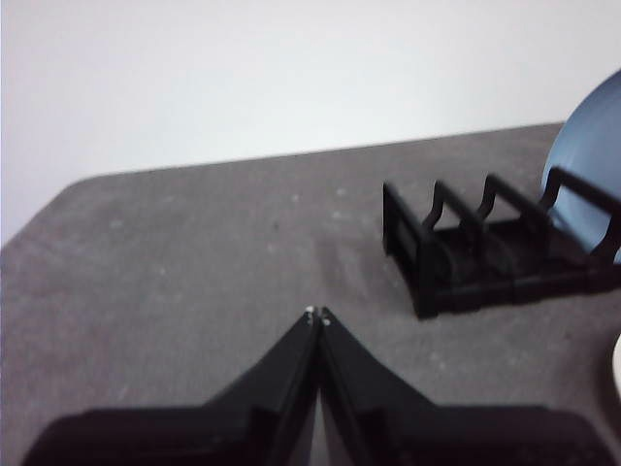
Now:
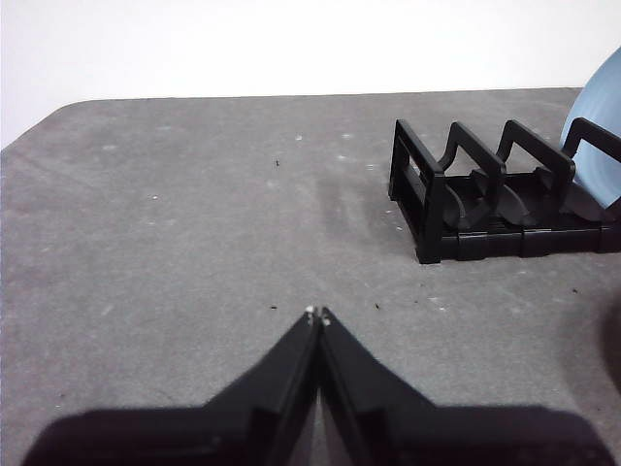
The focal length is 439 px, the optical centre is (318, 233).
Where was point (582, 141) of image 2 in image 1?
[562, 186]
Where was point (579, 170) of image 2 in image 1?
[562, 215]
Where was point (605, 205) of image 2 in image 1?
[590, 248]
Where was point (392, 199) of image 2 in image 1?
[387, 254]
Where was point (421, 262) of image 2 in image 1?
[420, 318]
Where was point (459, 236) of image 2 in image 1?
[452, 290]
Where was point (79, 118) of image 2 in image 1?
[86, 196]
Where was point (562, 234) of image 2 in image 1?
[550, 280]
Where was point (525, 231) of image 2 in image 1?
[514, 280]
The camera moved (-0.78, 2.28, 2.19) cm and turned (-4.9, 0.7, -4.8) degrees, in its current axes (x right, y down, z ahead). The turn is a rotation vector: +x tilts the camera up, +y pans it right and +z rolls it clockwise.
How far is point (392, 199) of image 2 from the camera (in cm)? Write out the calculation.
In image 1: (387, 254)
Lens distortion: small
With the camera's turn undone = (387, 254) rotated by (4.9, -0.7, 4.8) degrees = (381, 222)
Shift in y = 222 - 199 = 23 px
Pixels from centre = 222 - 233 = -11 px
Depth = (focal length × move down - pixels from centre × move ahead) / shift = (439 × 2.28 - (-11) × 2.19) / 23 = (1000.92 - (-24.09)) / 23 = 1025.01 / 23 = 44.6 cm
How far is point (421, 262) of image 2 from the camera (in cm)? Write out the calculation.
In image 1: (420, 318)
Lens distortion: small
With the camera's turn undone = (420, 318) rotated by (4.9, -0.7, 4.8) degrees = (407, 287)
Shift in y = 287 - 262 = 25 px
Pixels from centre = 287 - 233 = 54 px
Depth = (focal length × move down - pixels from centre × move ahead) / shift = (439 × 2.28 - 54 × 2.19) / 25 = (1000.92 - 118.26) / 25 = 882.66 / 25 = 35.3 cm
